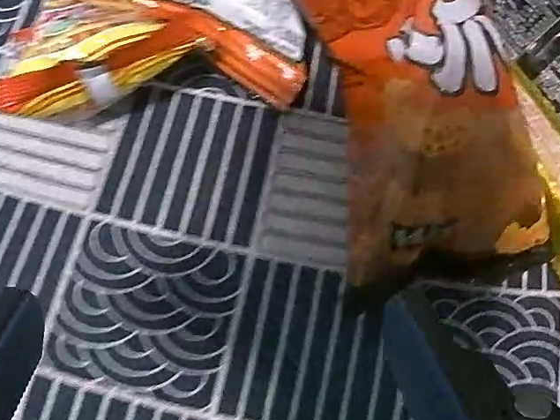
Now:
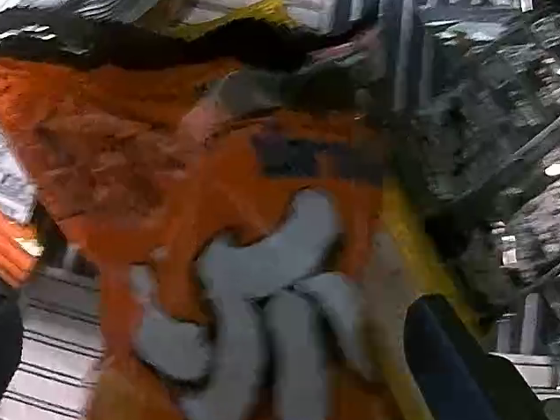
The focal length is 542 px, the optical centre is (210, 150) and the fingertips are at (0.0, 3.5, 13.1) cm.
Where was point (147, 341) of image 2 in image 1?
[412, 51]
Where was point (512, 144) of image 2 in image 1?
[555, 14]
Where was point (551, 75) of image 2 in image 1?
out of view
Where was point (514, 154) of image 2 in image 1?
[557, 18]
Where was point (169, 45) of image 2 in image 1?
out of view
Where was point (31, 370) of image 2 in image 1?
[290, 172]
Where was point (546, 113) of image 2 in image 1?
out of view
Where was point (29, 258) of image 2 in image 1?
[298, 85]
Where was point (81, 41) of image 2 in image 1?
out of view
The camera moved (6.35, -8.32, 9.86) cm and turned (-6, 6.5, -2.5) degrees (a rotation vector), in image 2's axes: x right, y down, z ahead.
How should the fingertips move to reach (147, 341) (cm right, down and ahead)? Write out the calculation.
Match in image 1: (412, 51)
Lens distortion: significant, but it mostly cancels in the depth
With the camera's turn undone = (412, 51) rotated by (6, -6.5, 2.5) degrees = (354, 3)
Parallax in y = 3 - 341 = -338 px
Pixels from centre = 3 - 150 = -147 px
Depth = (focal length · move down - pixels from centre · move ahead) / parallax = (542 · (-8.32) - (-147) · 9.86) / (-338) = (-4509.44 - (-1449.42)) / (-338) = -3060.02 / (-338) = 9.1 cm
Right of the camera ≈ -1.1 cm
Down from the camera ≈ 3.4 cm
From the fingertips = (right, down, depth) - fingertips = (-1.1, 3.4, 9.1) - (0.0, 3.5, 13.1) = (-1.1, -0.1, -4.0) cm
Between the fingers? maybe
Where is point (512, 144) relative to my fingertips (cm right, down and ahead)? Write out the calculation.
Match in image 1: (555, 14)
Lens distortion: too large to triangulate
Estimated depth ≈ 13.7 cm
Right of the camera ≈ 8.6 cm
Down from the camera ≈ -0.2 cm
From the fingertips = (right, down, depth) - fingertips = (8.6, -0.2, 13.7) - (0.0, 3.5, 13.1) = (8.6, -3.7, 0.6) cm
Between the fingers? no
